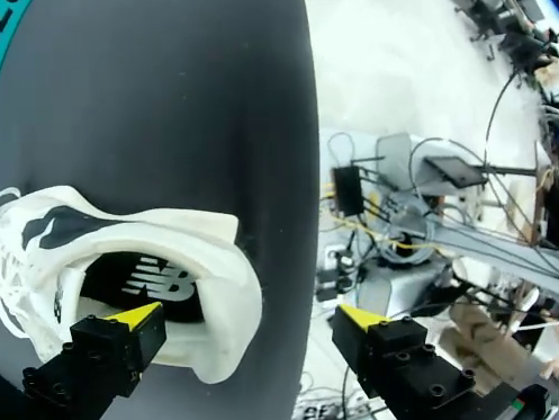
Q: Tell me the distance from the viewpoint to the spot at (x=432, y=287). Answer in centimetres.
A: 83.9 centimetres
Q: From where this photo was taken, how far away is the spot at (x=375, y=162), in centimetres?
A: 91.4 centimetres
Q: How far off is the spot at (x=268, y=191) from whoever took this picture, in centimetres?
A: 19.7 centimetres
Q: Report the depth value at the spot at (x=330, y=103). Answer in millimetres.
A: 983 millimetres
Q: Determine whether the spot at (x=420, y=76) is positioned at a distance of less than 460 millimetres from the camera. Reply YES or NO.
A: NO
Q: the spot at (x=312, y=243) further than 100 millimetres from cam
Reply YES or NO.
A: YES
